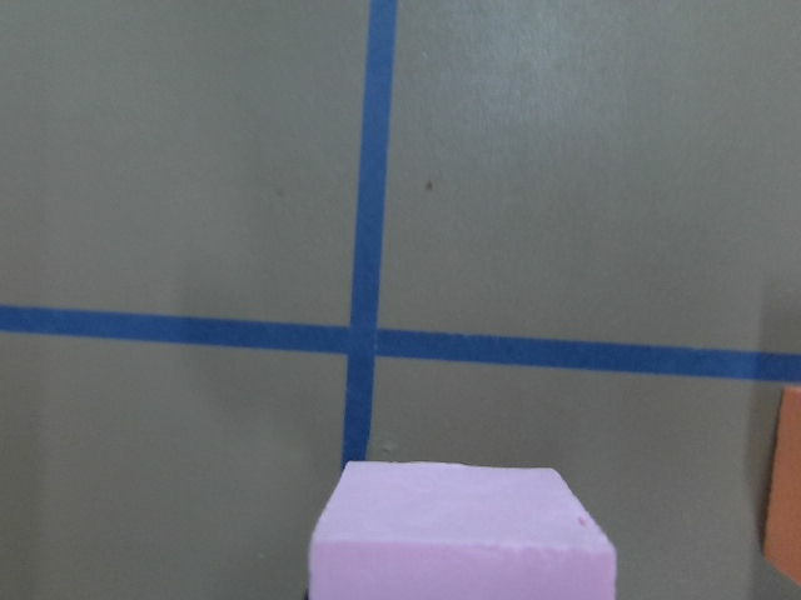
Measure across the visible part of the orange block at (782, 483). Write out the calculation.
Physical span ≈ 5.8 cm
Endpoints: (782, 396), (782, 571)
Span in the image = 571 - 396 = 175 px
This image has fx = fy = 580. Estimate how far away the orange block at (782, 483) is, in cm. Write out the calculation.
Depth = focal length · physical span / span in the image = 580 · 5.8 / 175 = 19.2 cm
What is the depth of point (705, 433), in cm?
20.3
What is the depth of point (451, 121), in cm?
20.9
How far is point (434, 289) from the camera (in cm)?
20.9
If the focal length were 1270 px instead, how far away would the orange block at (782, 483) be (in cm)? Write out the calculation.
Depth = focal length · physical span / span in the image = 1270 · 5.8 / 175 = 42.1 cm
